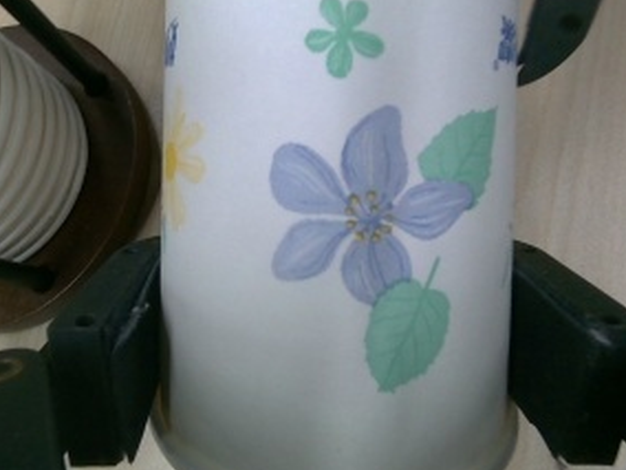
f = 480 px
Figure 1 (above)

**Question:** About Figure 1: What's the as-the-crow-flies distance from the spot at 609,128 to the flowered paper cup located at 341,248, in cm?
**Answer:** 12.3

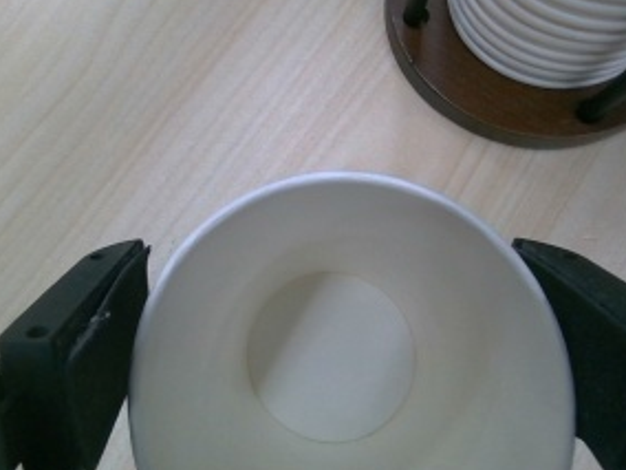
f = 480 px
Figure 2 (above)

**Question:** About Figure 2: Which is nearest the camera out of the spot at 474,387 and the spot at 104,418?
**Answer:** spot at 104,418

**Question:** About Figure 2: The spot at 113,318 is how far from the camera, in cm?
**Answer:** 7.4

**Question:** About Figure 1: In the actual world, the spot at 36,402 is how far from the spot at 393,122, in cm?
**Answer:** 4.9

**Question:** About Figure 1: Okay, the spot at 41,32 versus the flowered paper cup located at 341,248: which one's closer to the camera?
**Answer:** flowered paper cup located at 341,248

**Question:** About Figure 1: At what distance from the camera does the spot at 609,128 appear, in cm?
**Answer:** 14.1

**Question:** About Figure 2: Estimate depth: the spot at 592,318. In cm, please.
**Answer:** 7.2

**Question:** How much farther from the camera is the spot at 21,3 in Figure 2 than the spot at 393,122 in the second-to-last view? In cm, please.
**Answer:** 12.5

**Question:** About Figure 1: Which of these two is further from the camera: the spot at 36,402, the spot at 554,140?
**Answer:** spot at 554,140

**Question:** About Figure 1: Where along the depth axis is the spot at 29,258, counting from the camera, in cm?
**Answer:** 13.8

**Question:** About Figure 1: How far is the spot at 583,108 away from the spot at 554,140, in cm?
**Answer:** 1.3

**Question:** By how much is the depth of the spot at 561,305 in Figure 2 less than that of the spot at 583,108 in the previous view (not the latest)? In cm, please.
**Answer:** 6.4

